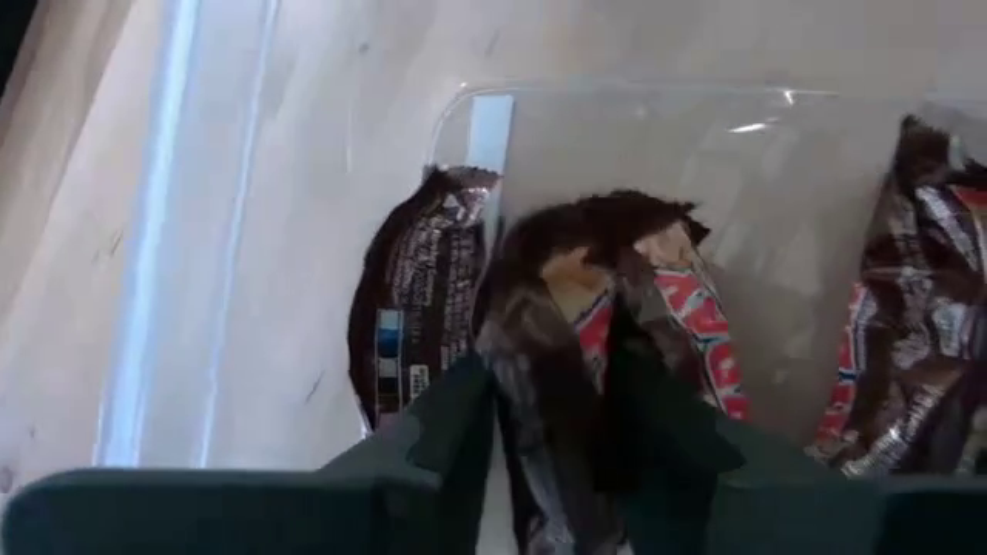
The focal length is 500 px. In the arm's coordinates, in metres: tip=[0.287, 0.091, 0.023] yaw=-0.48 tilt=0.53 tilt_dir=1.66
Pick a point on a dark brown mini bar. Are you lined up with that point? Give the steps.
Dark brown mini bar: at (594, 293)
Spot straight below the gripper: (543, 370)
Error right in the picture ≈ 0.014 m
Error up in the picture ≈ 0.015 m
Picture right, in the arm's axes = (cos(yaw), sin(yaw)) = (cos(-0.48), sin(-0.48)) = (0.887, -0.462)
Picture up, in the arm's axes = (-sin(yaw), cos(yaw)) = (0.462, 0.887)
Move = error right × picture right + error up × picture up = 0.014 × (0.887, -0.462) + 0.015 × (0.462, 0.887) = (0.019, 0.007) m
Target = tip + move = (0.287, 0.091) + (0.019, 0.007) = (0.306, 0.098) m
Length of the move = √(0.019² + 0.007²) = 0.02025 m
Lined up (within 0.02 m)? 0.02025 ≥ 0.02, so no
